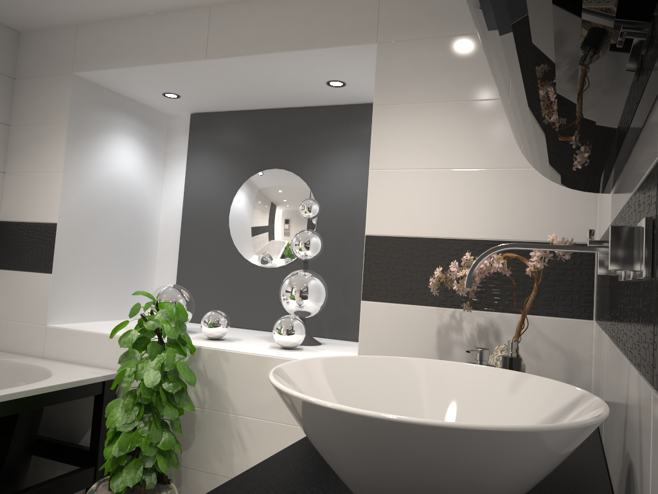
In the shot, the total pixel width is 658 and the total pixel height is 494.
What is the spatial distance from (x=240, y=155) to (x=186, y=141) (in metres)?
0.47

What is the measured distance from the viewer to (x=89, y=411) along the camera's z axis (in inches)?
114

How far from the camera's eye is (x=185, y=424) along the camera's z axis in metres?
2.68

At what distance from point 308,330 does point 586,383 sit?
5.56 ft

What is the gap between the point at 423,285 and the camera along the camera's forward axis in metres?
2.31

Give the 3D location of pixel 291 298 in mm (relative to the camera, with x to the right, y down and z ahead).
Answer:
(-195, 366, 2959)

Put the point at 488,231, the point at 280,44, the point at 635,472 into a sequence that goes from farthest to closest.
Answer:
1. the point at 280,44
2. the point at 488,231
3. the point at 635,472

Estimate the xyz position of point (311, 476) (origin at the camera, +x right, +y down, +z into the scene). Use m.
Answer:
(-0.03, 0.48, 1.09)

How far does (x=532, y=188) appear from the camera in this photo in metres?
2.18

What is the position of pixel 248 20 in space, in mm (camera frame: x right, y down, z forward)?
(-391, -1007, 2761)

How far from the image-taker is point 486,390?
3.82 ft

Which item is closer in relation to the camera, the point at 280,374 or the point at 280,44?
the point at 280,374

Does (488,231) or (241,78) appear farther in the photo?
(241,78)

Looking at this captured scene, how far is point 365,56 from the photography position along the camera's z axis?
8.69 feet

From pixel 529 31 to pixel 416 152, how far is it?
1.77 meters

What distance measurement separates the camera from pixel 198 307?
3.68 m

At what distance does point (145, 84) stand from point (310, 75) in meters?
1.03

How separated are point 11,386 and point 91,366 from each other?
1.37 ft

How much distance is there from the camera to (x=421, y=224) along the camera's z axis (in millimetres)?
2336

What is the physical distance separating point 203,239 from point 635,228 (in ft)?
10.5

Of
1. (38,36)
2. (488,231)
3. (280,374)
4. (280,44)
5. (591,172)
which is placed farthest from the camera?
(38,36)

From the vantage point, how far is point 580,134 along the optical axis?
0.94m

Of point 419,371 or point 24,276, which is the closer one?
point 419,371
